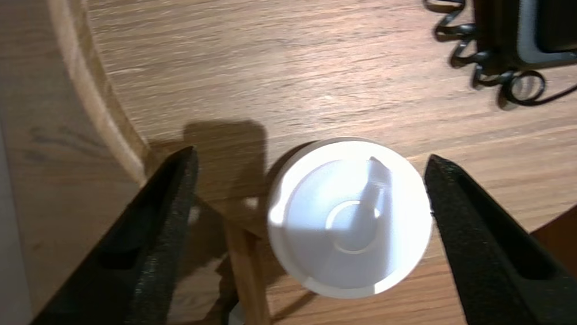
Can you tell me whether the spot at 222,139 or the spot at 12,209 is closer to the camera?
spot at 222,139
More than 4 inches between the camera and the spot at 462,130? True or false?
True
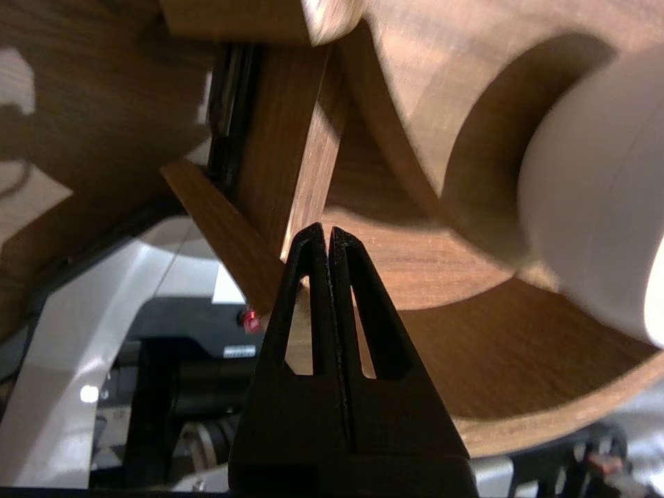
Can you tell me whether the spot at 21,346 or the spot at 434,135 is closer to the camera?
spot at 434,135
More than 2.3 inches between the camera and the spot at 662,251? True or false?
True
